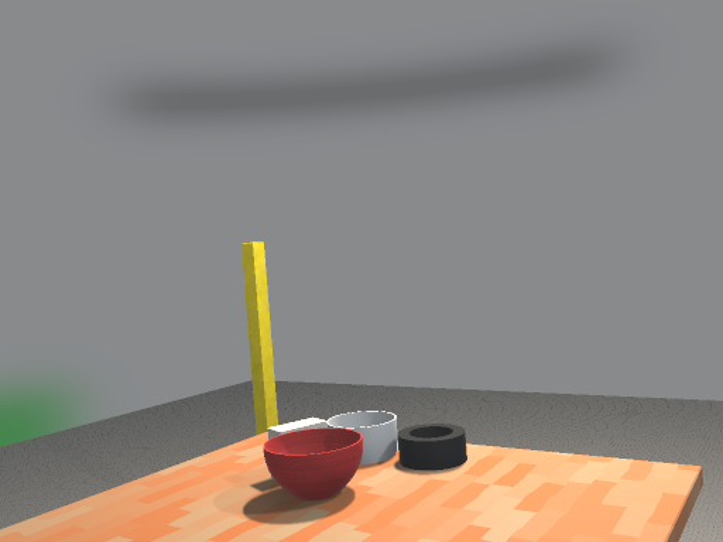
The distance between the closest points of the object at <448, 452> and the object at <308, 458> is 9 cm.
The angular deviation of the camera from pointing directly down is 90°.
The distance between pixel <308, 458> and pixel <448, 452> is 26 cm.
